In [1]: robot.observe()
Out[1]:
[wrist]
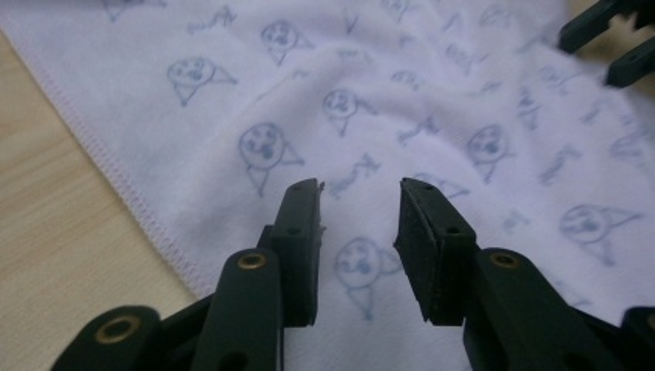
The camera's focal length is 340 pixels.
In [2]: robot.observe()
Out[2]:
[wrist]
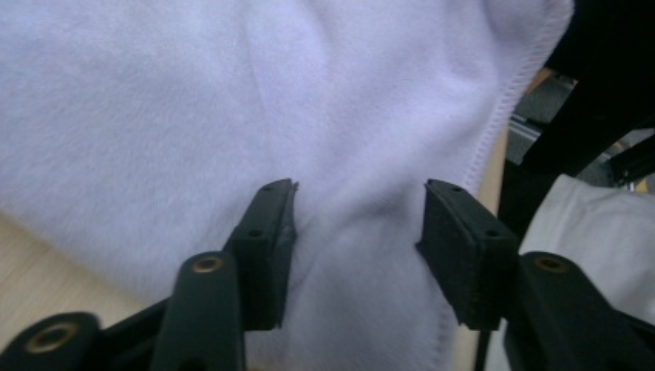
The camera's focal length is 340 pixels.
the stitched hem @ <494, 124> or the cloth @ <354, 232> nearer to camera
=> The cloth
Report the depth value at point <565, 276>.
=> 64 mm
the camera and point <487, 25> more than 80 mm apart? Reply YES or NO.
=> YES
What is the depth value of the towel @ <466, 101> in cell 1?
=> 183 mm
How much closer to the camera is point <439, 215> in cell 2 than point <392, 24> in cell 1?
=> 118 mm
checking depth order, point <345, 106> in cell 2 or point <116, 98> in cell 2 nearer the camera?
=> Point <116, 98> in cell 2
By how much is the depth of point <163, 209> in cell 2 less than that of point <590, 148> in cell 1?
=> 72 mm
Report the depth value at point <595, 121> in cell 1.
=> 195 mm
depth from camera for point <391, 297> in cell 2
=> 101 mm
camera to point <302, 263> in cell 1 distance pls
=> 73 mm
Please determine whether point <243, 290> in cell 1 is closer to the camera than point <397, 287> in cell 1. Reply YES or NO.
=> YES
